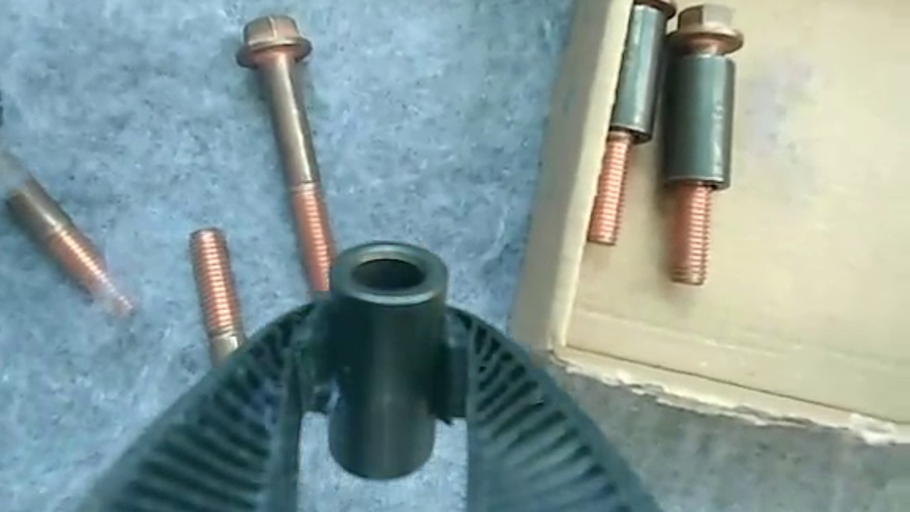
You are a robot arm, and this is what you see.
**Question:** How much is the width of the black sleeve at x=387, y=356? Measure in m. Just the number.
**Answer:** 0.019

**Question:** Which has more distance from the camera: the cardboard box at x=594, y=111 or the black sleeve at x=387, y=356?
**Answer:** cardboard box

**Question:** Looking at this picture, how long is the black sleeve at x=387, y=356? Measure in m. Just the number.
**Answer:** 0.040

